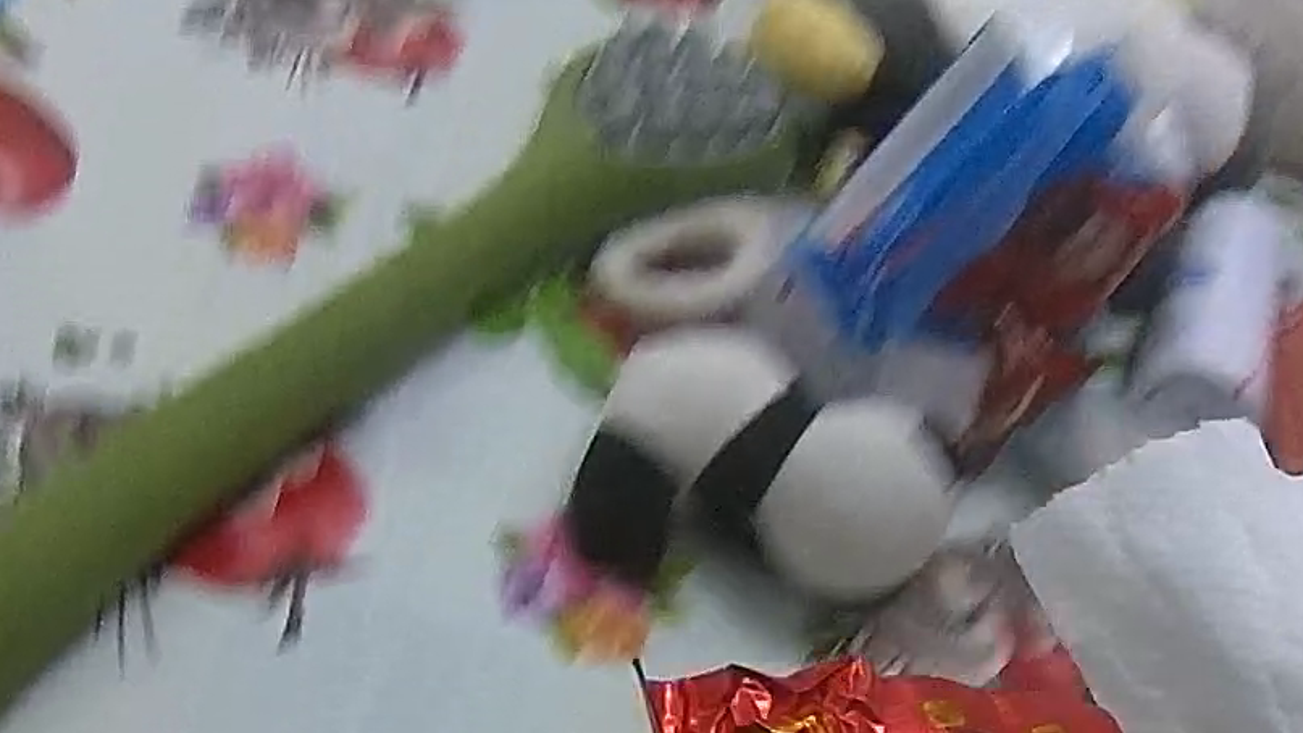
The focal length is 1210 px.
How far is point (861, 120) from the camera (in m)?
0.50
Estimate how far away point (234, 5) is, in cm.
44.4
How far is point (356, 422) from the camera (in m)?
0.34
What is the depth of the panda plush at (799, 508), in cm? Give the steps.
Real span ~ 10.2 cm
Opposite edges: (602, 417), (923, 565)
Span in pixels = sqrt((923 - 602)**2 + (565 - 417)**2) = 353 px
Depth = focal length * real span / span in pixels = 1210 * 10.2 / 353 = 35.0 cm
